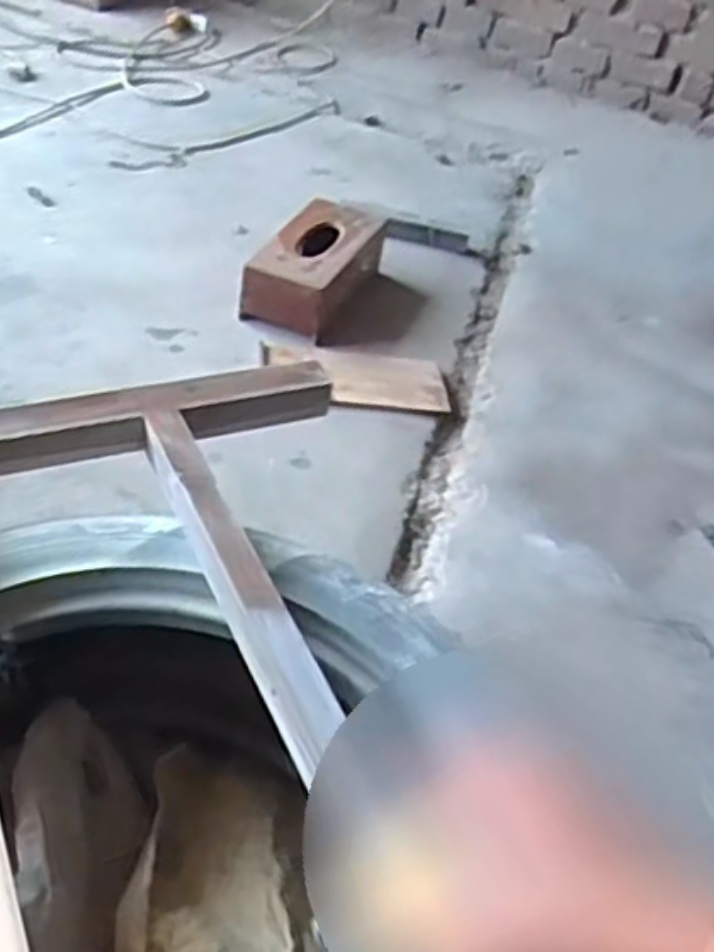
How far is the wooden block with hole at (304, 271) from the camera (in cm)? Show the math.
Edges: (362, 208), (263, 323)
Actual span ≈ 22.5 cm
Apparent span = √((362 − 263)² + (323 − 208)²) = 152 px
Focal length ≈ 970 px
Depth = focal length × actual span / apparent span = 970 × 22.5 / 152 = 143.6 cm
